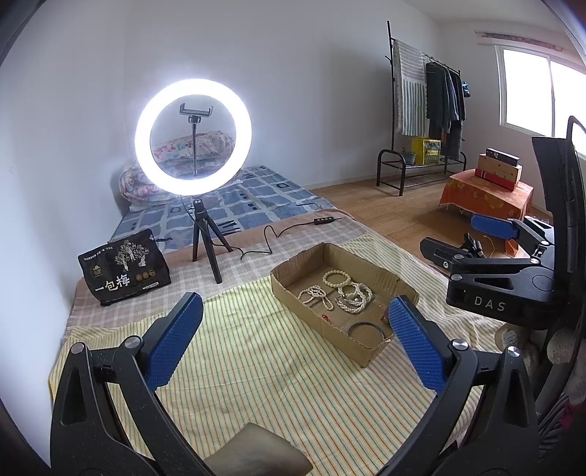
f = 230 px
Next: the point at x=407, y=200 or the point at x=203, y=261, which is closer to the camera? point at x=203, y=261
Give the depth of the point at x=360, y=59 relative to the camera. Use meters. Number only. 1.63
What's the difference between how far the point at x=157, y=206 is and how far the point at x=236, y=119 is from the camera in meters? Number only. 0.64
